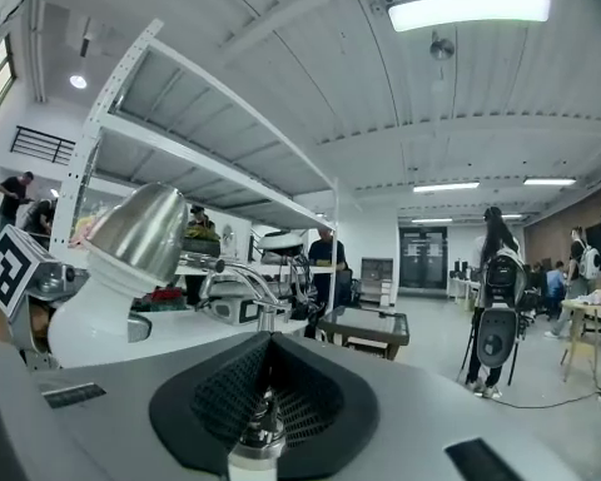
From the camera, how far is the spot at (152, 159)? Approximately 2.0 ft
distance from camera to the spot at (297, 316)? Approximately 4.5 ft
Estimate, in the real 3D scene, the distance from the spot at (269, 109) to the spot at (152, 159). Approximately 6.3 ft
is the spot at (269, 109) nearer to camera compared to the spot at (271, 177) No
